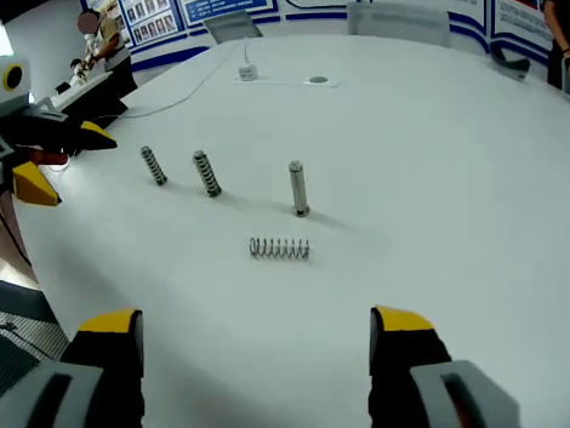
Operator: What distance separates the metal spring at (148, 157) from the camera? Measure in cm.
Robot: 30.3
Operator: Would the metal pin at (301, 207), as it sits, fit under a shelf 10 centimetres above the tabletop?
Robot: yes
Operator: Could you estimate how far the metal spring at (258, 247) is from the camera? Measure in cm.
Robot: 22.5
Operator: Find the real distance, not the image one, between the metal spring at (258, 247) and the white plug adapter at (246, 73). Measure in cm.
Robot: 45.3
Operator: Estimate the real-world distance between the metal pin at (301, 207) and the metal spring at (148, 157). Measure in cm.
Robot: 20.0
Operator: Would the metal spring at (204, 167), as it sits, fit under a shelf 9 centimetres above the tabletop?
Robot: yes
